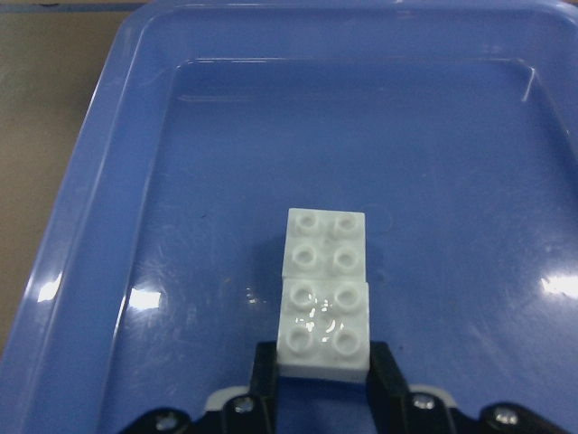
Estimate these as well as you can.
Can you see whether the spot at (66, 237) or the spot at (214, 18) is farther from the camera?
The spot at (214, 18)
Can you see whether the spot at (410, 101) or the bar near (325, 288) is farther from the camera?
The spot at (410, 101)
Can you see whether the spot at (186, 213) or the spot at (513, 31) is farther from the camera?
The spot at (513, 31)
How far apart are the spot at (410, 101) and the bar near (325, 288) in real space, point to point in m?
0.135 meters
Camera-to-spot at (209, 130) range in m?
0.226 meters
camera to the spot at (148, 133) distance pls
(Unit: m)
0.217 meters
Based on this photo, what's the distance between the spot at (66, 237) and the spot at (148, 133) in m?
0.079 meters
Judging from the image, how far is the spot at (513, 31) from the spot at (214, 18) in m?
0.175 meters
